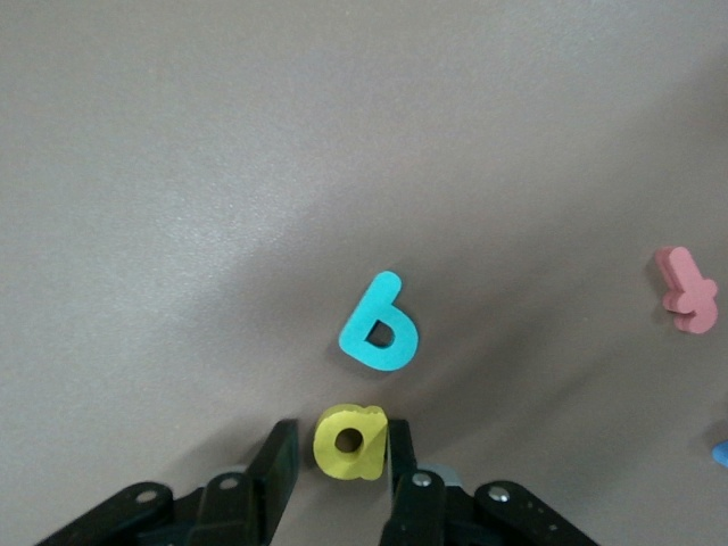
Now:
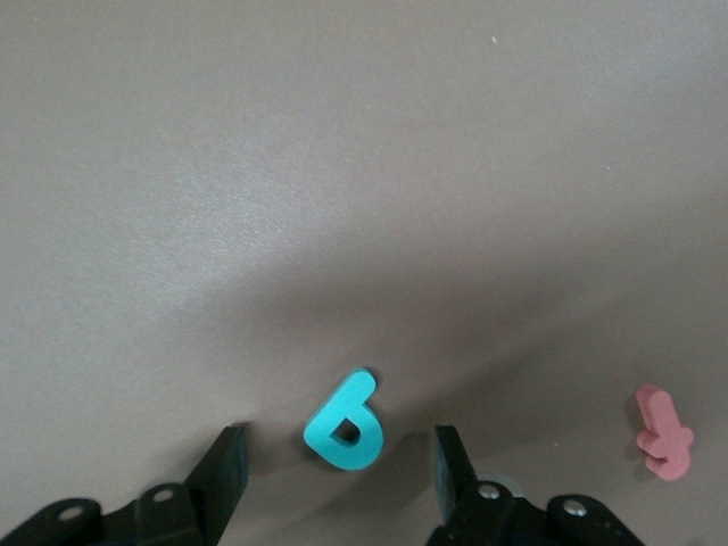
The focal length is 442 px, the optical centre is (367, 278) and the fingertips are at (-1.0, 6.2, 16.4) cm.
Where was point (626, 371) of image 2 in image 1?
[641, 238]
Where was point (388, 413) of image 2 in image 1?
[418, 311]
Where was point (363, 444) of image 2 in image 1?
[398, 342]
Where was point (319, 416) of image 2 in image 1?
[351, 321]
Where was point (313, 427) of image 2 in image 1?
[347, 331]
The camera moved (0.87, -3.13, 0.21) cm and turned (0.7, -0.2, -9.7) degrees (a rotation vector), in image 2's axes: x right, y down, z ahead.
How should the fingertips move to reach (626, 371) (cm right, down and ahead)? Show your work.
Match in image 1: (641, 238)
Lens distortion: small
With the camera's turn undone = (641, 238) rotated by (-0.7, 0.2, 9.7) degrees = (645, 290)
Disparity in y = 290 - 371 = -81 px
Pixels from centre = 290 - 278 = 12 px
Depth = (focal length * move down - pixels from centre * move ahead) / disparity = (442 * (-3.13) - 12 * 0.21) / (-81) = (-1383.46 - 2.52) / (-81) = -1385.98 / (-81) = 17.1 cm
Right of the camera = (x - centre x) * depth / focal length = (626 - 367) * 17.1 / 442 = 10.0 cm
Down from the camera = (y - centre y) * depth / focal length = (371 - 278) * 17.1 / 442 = 3.6 cm
Offset = (right, down, depth) - fingertips = (10.0, 3.6, 17.1) - (-1.0, 6.2, 16.4) = (11.0, -2.6, 0.7) cm
Between the fingers? no
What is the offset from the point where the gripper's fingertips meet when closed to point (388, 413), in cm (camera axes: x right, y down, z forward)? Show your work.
Match in image 1: (418, 311)
Lens distortion: small
With the camera's turn undone = (418, 311) rotated by (-0.7, 0.2, 9.7) degrees = (413, 325)
Disparity in y = 325 - 413 = -88 px
Pixels from centre = 325 - 278 = 47 px
Depth = (focal length * move down - pixels from centre * move ahead) / disparity = (442 * (-3.13) - 47 * 0.21) / (-88) = (-1383.46 - 9.87) / (-88) = -1393.33 / (-88) = 15.8 cm
Right of the camera = (x - centre x) * depth / focal length = (388 - 367) * 15.8 / 442 = 0.8 cm
Down from the camera = (y - centre y) * depth / focal length = (413 - 278) * 15.8 / 442 = 4.8 cm
Offset = (right, down, depth) - fingertips = (0.8, 4.8, 15.8) - (-1.0, 6.2, 16.4) = (1.8, -1.4, -0.6) cm
Between the fingers? maybe
